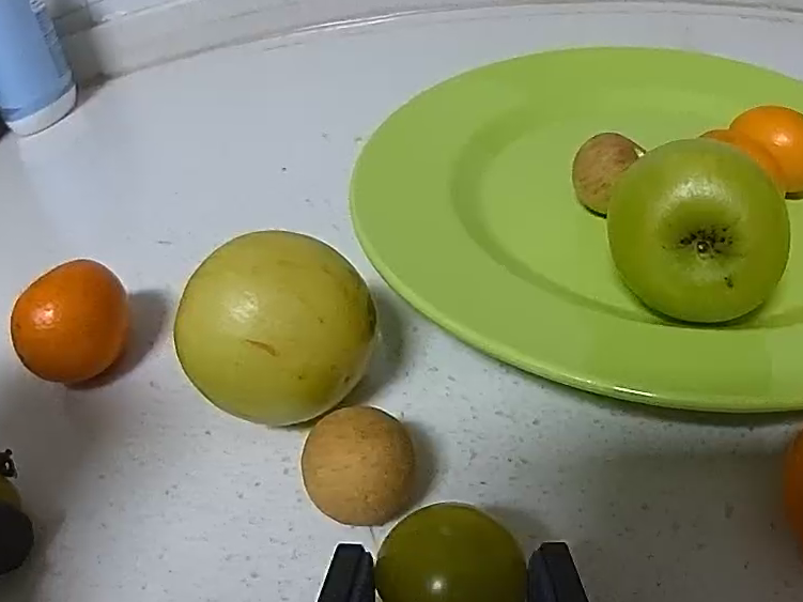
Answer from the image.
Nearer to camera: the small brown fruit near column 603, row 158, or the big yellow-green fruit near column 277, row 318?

big yellow-green fruit

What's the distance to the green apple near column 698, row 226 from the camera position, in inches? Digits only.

5.8

